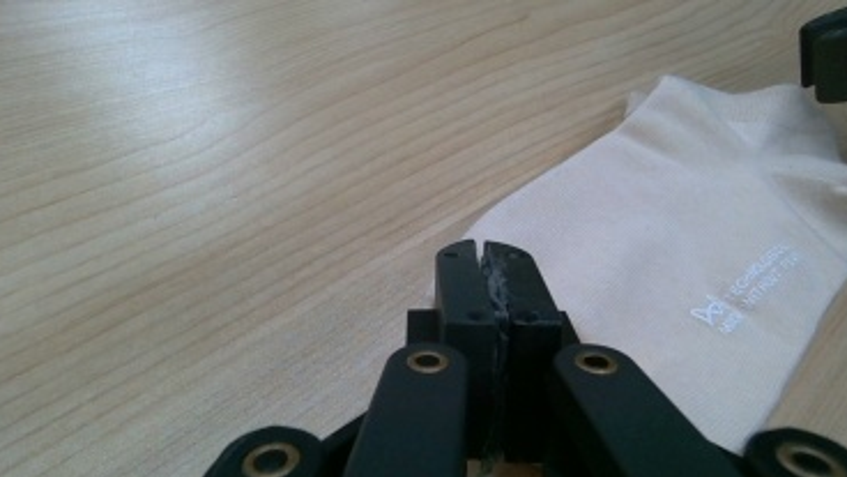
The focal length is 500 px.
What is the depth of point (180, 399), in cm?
10.8
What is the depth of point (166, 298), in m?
0.12
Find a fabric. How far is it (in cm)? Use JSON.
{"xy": [700, 226], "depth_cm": 15.4}
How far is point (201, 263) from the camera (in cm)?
12.9
